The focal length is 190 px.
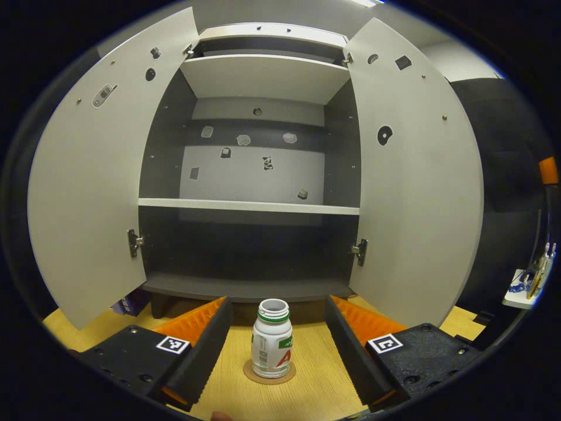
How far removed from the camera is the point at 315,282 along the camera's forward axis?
0.374 meters

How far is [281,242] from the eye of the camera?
577mm

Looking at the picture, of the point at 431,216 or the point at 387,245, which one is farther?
the point at 387,245

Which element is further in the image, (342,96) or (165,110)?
(342,96)

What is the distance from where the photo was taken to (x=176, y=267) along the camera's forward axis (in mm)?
383

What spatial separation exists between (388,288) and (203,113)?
2.460ft

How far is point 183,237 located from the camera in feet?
1.727

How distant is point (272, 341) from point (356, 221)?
0.293 metres

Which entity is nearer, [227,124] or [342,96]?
[342,96]

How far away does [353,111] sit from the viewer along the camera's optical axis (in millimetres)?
382

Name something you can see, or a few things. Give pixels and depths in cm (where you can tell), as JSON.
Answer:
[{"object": "round coaster", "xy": [270, 380]}, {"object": "wooden table", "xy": [310, 386]}, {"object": "cabinet", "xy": [249, 287], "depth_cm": 34.2}, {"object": "white uncapped bottle", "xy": [272, 338], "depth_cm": 17.0}]

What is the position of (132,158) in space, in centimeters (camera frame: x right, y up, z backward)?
(-27.0, 10.8, -24.9)

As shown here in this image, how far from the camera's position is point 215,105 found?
53.8 cm

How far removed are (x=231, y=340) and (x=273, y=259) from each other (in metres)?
0.280

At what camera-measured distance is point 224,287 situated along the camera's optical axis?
329 mm

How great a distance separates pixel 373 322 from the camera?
89 millimetres

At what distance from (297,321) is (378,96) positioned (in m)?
0.591

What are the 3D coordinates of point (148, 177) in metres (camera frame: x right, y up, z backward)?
(-0.293, 0.085, -0.336)
